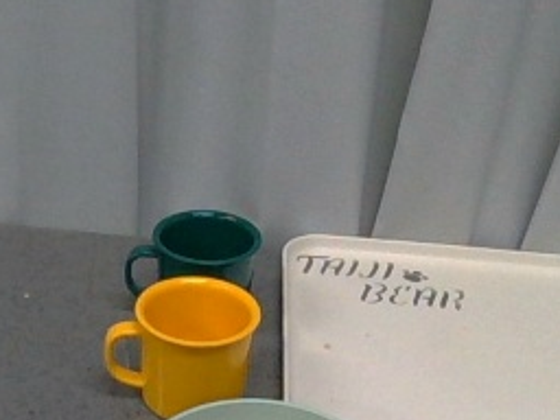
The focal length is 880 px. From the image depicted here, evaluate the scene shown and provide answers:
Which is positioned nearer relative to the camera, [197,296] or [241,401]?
[241,401]

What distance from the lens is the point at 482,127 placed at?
711 millimetres

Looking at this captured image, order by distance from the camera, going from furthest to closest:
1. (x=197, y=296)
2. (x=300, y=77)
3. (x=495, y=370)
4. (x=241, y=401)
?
(x=300, y=77) → (x=495, y=370) → (x=197, y=296) → (x=241, y=401)

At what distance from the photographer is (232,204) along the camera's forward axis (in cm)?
75.4

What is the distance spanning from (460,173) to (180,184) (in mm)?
230

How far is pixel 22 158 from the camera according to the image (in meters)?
0.73

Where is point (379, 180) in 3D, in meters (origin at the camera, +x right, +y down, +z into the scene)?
(0.081, -0.023, 0.750)

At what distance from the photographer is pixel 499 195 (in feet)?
2.46

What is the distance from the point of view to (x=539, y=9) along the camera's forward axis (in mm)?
681

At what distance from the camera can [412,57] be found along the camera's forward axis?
27.71 inches

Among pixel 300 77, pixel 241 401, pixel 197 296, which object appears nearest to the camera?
pixel 241 401

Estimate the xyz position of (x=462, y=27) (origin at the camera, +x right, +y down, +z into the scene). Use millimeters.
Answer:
(130, -129, 669)

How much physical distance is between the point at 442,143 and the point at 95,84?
0.911 feet

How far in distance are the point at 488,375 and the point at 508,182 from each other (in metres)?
0.19

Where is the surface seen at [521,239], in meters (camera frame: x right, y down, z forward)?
(0.204, 0.027, 0.767)

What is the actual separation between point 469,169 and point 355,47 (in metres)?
0.14

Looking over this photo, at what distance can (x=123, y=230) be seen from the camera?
0.76 metres

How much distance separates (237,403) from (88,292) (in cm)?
24.2

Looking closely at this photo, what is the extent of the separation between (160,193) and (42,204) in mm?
104

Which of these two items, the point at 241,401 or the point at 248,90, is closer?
the point at 241,401

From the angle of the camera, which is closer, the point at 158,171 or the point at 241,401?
the point at 241,401

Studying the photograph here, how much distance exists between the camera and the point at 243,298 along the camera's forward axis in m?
0.55

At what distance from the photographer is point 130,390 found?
0.56 metres
